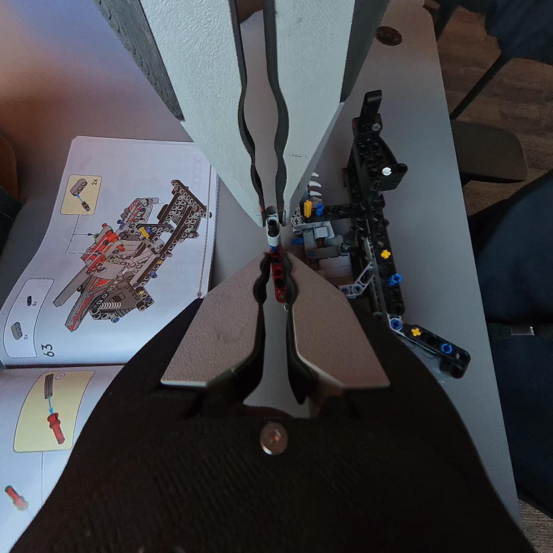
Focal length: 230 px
What's the camera depth reading for pixel (77, 110) (mm)?
215 millimetres

Range to pixel (111, 124) (mm)?
214 millimetres

From pixel (111, 124), how far is pixel (77, 110) (mm)?
35 millimetres

Could you estimate how far pixel (352, 372) is from the camera (mm)?
67 millimetres

From where the camera is, is pixel (471, 75) the more distant one compared to pixel (471, 518)?
yes

Let me check the distance from pixel (352, 372) to pixel (471, 75). Use mm.
2222 millimetres

Pixel (299, 64) vs pixel (439, 45): is the first one farther from the camera?
no

